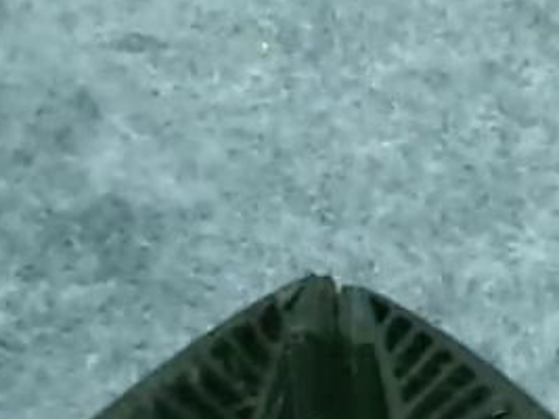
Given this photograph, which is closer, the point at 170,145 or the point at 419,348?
the point at 419,348

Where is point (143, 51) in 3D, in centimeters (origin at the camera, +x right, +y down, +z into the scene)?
(-2.1, -2.4, 14.5)

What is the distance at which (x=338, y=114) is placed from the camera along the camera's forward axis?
0.482 ft

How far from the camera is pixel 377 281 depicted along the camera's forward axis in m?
0.144

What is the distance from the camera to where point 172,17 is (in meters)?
0.146

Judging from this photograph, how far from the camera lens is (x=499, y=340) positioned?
14.5cm

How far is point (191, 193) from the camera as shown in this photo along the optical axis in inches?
5.64

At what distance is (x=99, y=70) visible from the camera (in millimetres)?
144

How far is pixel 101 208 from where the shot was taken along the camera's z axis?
0.466 feet

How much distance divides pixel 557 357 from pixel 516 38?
5.2 centimetres

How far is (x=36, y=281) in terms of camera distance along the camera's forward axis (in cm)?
14.0

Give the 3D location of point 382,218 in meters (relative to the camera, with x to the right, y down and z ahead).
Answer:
(0.016, 0.002, 0.146)

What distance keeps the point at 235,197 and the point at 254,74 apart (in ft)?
0.064

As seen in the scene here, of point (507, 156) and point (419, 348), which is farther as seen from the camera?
point (507, 156)

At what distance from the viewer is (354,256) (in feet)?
0.474

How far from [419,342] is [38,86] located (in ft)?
0.229

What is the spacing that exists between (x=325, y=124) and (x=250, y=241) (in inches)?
0.84

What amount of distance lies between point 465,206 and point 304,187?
2.6 centimetres

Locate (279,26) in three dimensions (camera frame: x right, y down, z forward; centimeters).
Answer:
(0.0, -2.9, 14.7)

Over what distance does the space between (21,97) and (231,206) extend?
0.112 feet
